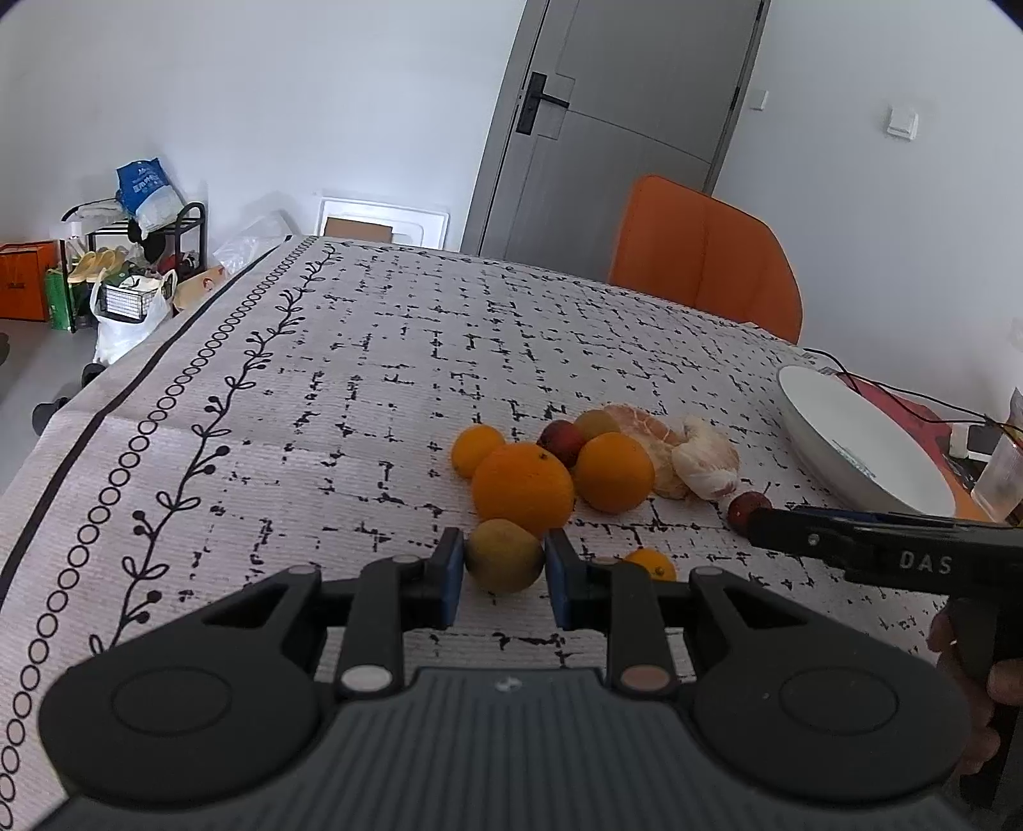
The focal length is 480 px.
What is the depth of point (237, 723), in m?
0.04
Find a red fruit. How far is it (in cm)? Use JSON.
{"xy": [562, 440], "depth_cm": 22.6}
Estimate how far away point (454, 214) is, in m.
1.57
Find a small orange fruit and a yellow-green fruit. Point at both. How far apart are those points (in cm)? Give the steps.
Small orange fruit: pixel (477, 440), depth: about 21.0 cm
Yellow-green fruit: pixel (502, 552), depth: about 13.6 cm
Offset across the image: about 3.3 cm
Depth offset = 21.0 - 13.6 = 7.4 cm
Total distance = sqrt(offset across the image^2 + depth offset^2) = sqrt(3.3^2 + 7.4^2) = 8.1 cm
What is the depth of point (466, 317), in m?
0.36
